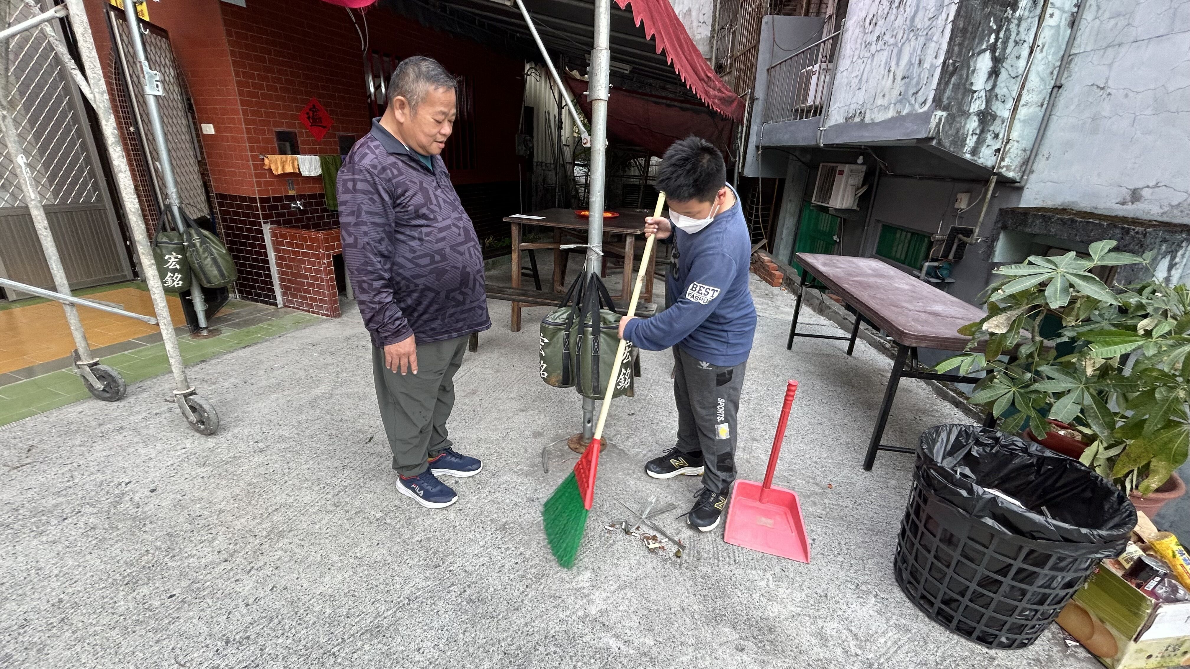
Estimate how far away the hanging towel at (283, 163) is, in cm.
473.4
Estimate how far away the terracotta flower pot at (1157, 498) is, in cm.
204.7
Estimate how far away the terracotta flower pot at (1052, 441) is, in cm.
231.2
